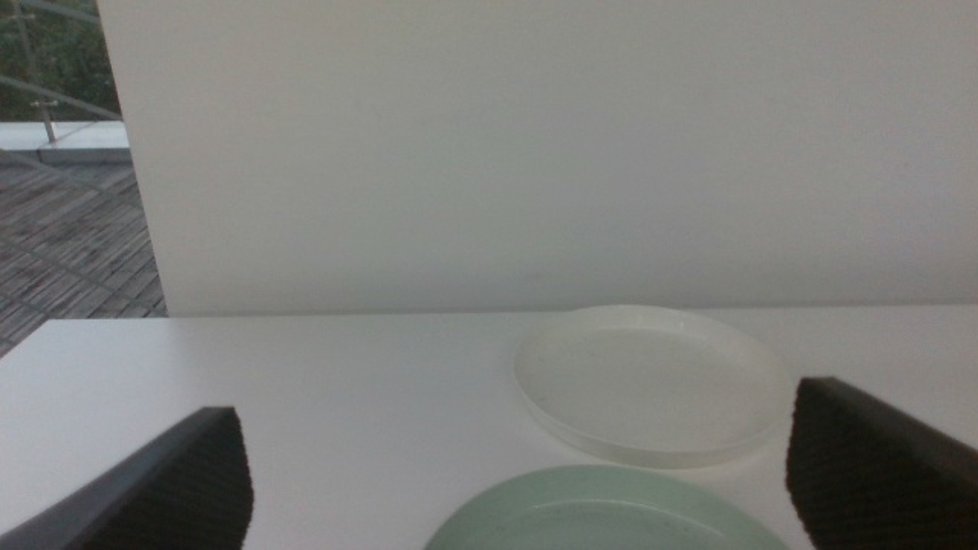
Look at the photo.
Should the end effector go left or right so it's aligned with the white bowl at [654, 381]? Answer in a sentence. To grasp the white bowl at [654, 381], the jaws have to slide right.
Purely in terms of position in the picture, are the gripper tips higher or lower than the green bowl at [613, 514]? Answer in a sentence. The gripper tips are higher in the picture.
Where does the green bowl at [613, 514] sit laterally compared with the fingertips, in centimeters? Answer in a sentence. I need to move sideways to line up with the green bowl at [613, 514], and the move is 6.1 cm right.
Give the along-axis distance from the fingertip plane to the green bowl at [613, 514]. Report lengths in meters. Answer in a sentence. In the pointing direction, the distance still to close between the jaws and the green bowl at [613, 514] is 0.194 m.
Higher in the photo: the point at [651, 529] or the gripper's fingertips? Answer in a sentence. In the photo, the gripper's fingertips appear higher than the point at [651, 529].
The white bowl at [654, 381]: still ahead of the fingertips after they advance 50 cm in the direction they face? No
